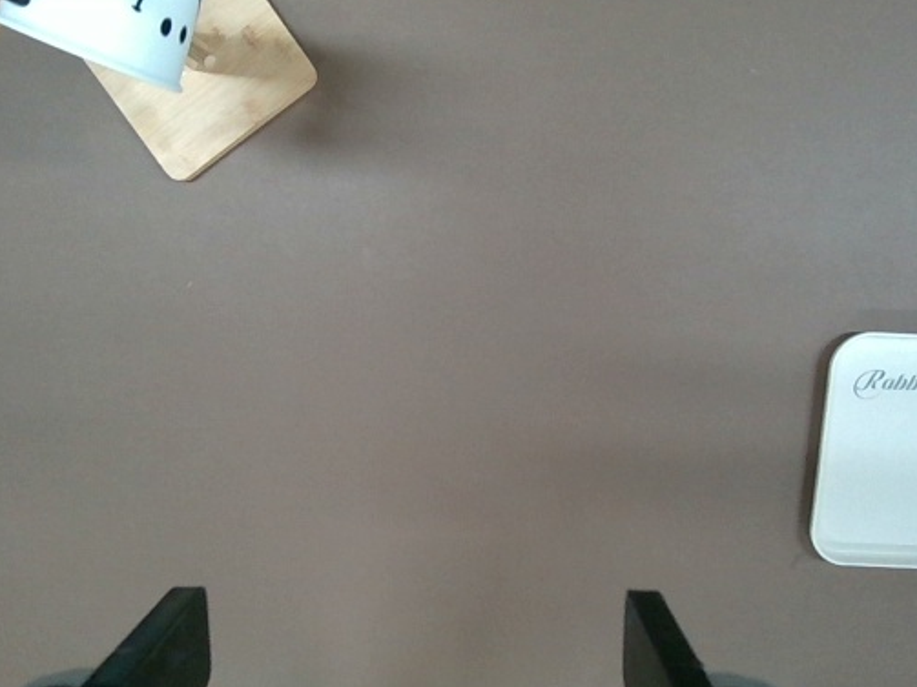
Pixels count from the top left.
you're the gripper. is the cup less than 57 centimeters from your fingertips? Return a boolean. True
